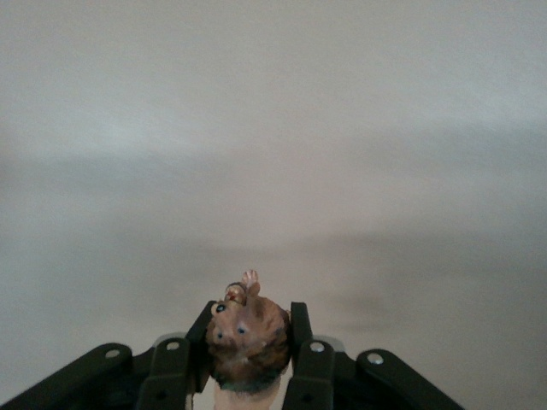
viewer distance to the tiny brown lion statue at pixel [249, 337]	12cm
the spot at [480, 308] depth estimate	27cm
further back: the spot at [20, 187] or the spot at [519, 48]	the spot at [20, 187]
camera depth of the spot at [420, 396]	9cm
estimated depth of the spot at [428, 196]	26cm
the spot at [23, 114] distance to camera	28cm
range the spot at [519, 48] to the tiny brown lion statue at pixel [249, 337]	27cm
